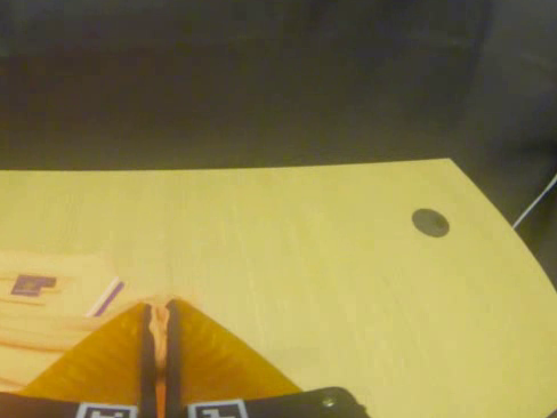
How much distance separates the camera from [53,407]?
0.205 feet

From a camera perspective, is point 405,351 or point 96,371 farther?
point 405,351

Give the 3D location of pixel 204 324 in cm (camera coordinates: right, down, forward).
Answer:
(-2.4, 5.0, 13.0)

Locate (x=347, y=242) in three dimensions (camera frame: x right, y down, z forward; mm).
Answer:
(78, 43, 402)

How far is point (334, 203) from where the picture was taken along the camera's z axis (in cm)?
44.9

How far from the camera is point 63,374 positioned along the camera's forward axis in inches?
3.30

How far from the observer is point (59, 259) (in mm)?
306

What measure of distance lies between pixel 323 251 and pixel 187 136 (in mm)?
226

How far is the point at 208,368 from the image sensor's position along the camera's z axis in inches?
4.03

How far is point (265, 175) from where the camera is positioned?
474 mm

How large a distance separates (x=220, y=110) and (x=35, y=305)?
31.7 cm

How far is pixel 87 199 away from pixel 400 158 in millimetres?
453

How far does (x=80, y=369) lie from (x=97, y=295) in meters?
0.226

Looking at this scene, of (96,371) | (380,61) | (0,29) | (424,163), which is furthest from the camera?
(424,163)

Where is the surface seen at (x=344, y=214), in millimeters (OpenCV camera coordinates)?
(80, 9, 437)

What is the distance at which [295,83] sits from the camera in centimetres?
41.9

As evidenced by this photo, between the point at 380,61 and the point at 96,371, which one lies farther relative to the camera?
the point at 380,61

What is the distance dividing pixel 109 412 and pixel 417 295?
0.347 metres

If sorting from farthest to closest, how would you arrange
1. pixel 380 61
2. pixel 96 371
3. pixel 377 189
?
pixel 377 189 → pixel 380 61 → pixel 96 371

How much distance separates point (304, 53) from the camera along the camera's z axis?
1.292 feet

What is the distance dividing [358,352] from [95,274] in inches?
10.06

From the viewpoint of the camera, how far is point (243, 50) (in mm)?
372
